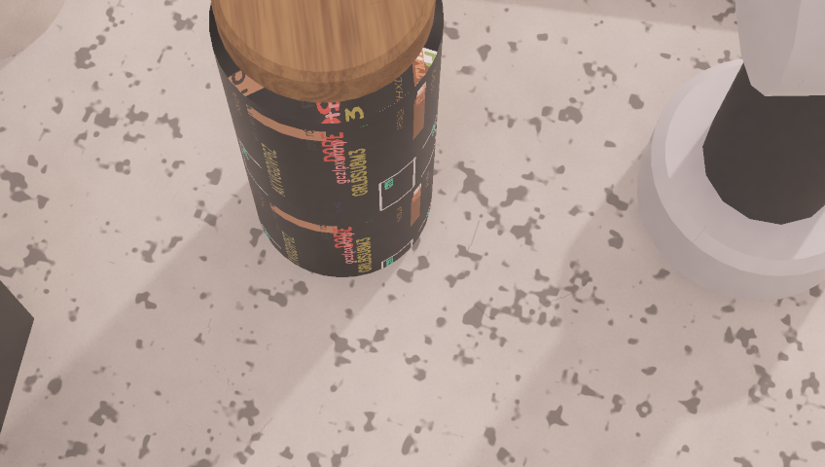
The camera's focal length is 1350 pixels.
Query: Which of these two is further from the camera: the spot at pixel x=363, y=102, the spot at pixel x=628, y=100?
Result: The spot at pixel x=628, y=100, I'd say.
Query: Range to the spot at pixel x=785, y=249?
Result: It's about 43.3 centimetres away.
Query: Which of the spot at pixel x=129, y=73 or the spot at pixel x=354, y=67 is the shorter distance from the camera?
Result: The nearer one is the spot at pixel x=354, y=67.
